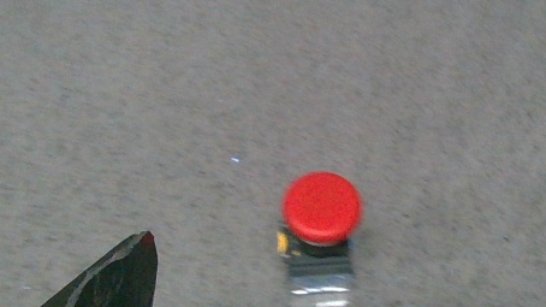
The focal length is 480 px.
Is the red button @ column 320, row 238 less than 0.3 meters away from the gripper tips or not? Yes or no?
yes
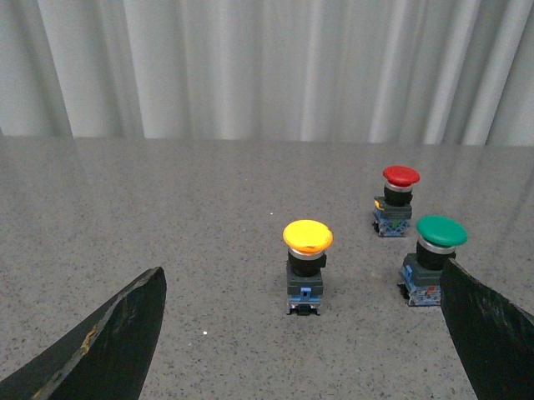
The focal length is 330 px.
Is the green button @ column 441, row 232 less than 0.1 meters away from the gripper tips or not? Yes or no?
no
